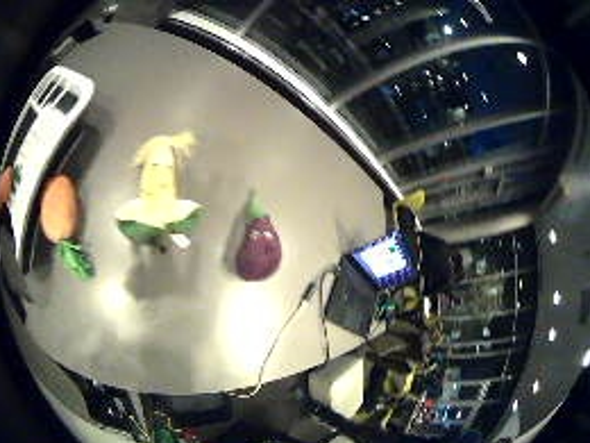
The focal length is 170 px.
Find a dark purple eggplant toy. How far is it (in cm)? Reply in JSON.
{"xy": [259, 253], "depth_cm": 32.6}
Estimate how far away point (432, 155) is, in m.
3.37
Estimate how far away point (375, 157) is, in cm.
245.1
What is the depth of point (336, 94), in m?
1.65
